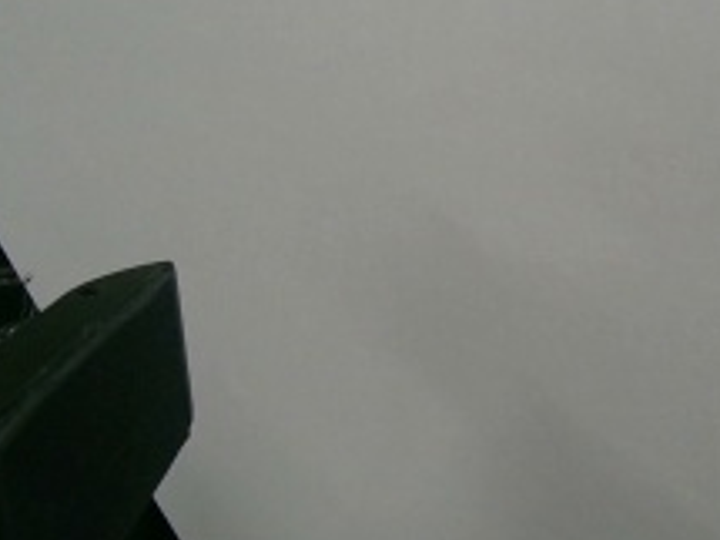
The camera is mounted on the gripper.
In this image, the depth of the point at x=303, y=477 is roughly 7.3 inches.
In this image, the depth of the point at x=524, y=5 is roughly 9.3 inches.
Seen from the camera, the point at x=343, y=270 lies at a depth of 8.3 inches.
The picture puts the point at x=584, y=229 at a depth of 7.6 inches.
